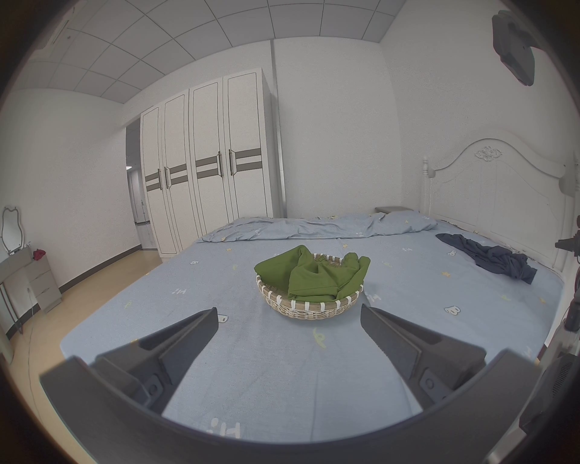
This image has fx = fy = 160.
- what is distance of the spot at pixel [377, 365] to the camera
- The camera is 0.20 m from the spot at pixel [377, 365].
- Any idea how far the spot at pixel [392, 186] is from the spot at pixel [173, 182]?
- About 2.60 m apart.
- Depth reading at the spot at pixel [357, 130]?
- Its depth is about 1.60 m.
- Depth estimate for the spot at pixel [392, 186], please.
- Roughly 1.75 m from the viewpoint.
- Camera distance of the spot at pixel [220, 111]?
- About 1.19 m from the camera.
